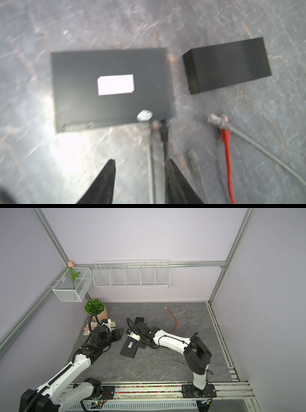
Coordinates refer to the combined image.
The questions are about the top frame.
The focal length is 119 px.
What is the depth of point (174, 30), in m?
0.210
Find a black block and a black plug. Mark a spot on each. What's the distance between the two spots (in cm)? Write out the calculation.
Black block: at (225, 66), depth ≈ 19.1 cm
Black plug: at (163, 129), depth ≈ 17.9 cm
Offset across the image ≈ 13.7 cm
Depth offset = 19.1 − 17.9 = 1.2 cm
Straight-line distance = √(offset across the image² + depth offset²) = √(13.7² + 1.2²) = 13.8 cm
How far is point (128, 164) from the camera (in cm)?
18.5
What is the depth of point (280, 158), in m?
0.229
